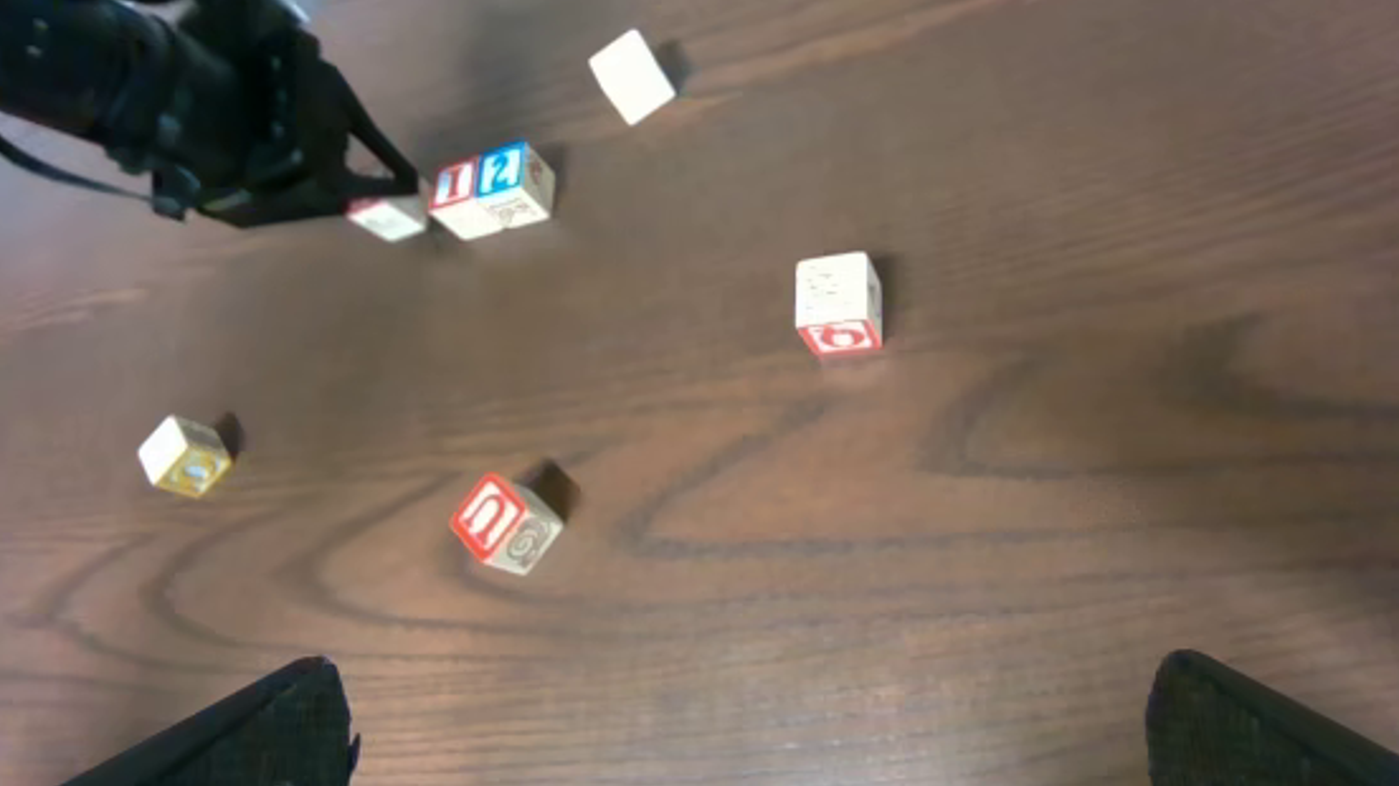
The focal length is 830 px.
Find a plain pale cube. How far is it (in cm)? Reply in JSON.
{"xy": [632, 79], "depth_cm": 43.1}
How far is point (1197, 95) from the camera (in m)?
0.333
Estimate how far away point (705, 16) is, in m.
0.455
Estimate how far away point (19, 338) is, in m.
0.608
